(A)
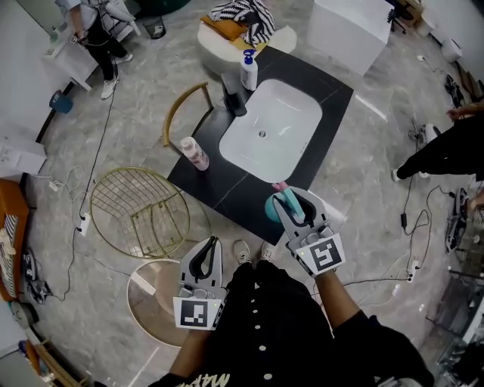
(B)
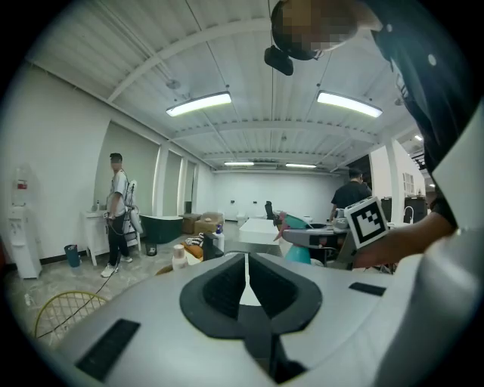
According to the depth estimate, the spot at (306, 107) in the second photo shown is 1.64 m from the camera.
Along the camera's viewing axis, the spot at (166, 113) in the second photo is 1.89 m out.
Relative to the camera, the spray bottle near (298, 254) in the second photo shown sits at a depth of 0.19 m.
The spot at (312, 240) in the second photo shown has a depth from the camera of 0.18 m.
